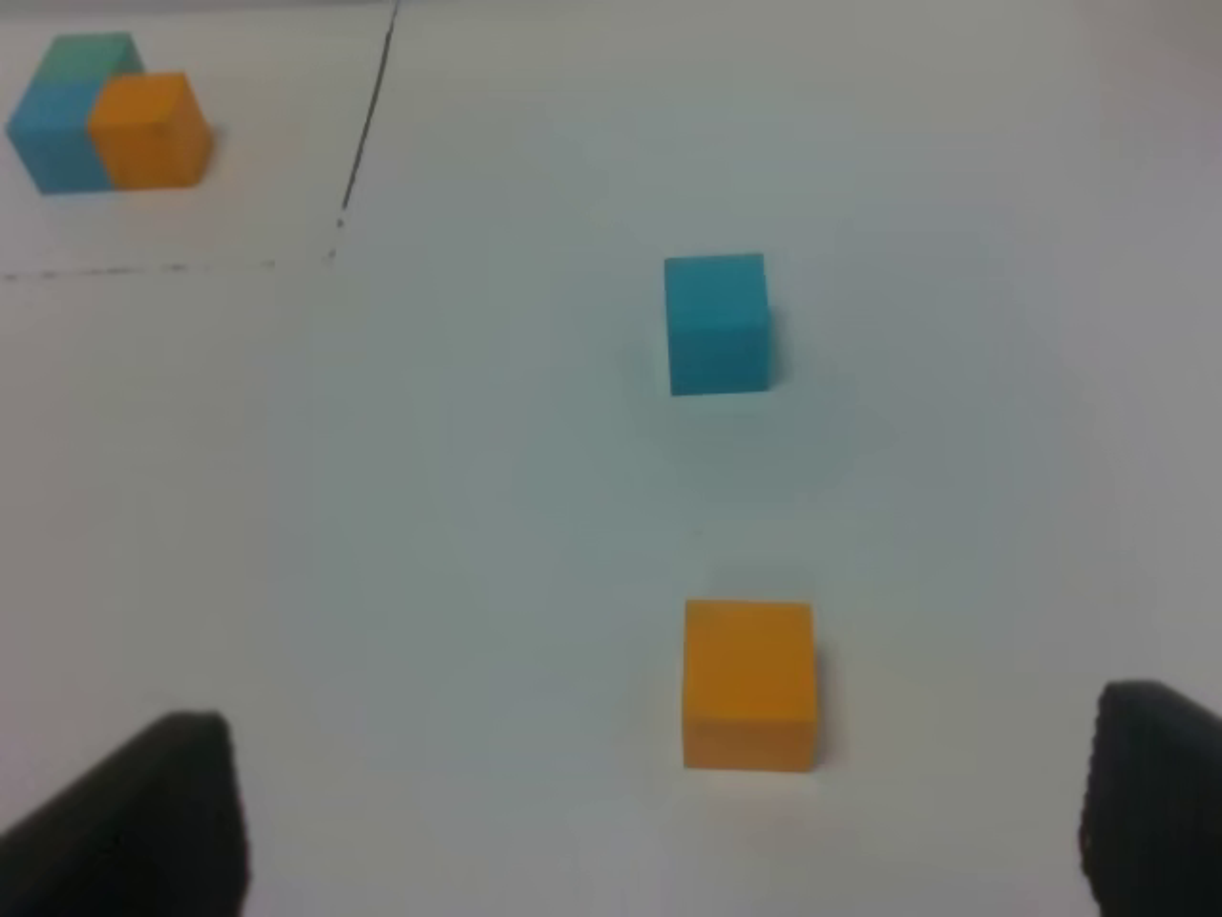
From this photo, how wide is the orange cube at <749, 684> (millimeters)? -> 40 millimeters.
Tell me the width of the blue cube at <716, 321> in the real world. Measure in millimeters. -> 40 millimeters.
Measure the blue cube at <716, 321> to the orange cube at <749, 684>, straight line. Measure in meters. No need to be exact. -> 0.15 meters.
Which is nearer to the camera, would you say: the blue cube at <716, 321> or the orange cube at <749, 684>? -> The orange cube.
